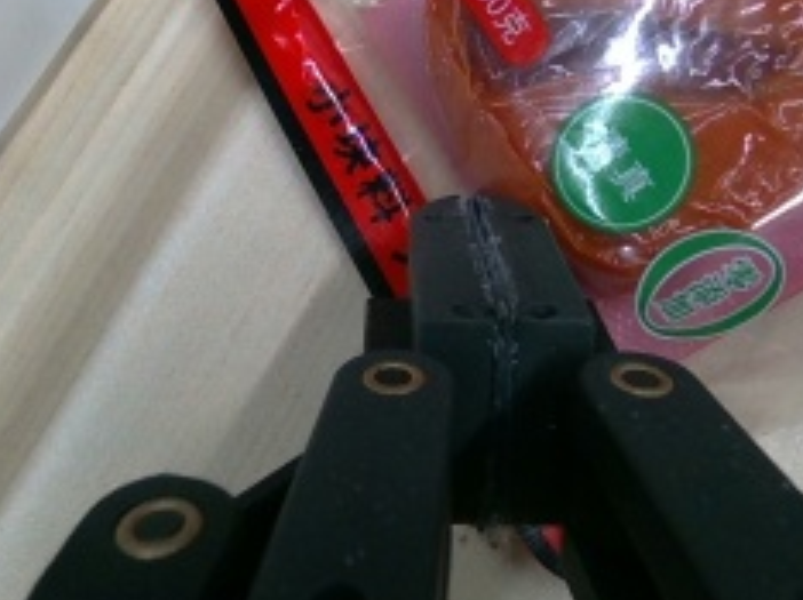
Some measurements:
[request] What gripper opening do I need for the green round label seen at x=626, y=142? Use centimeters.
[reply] Roughly 1.5 centimeters
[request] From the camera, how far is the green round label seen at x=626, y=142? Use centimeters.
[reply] Roughly 8.3 centimeters
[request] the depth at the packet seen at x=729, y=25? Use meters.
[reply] Roughly 0.082 meters
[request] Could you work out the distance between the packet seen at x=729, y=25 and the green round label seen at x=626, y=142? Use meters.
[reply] Roughly 0.017 meters
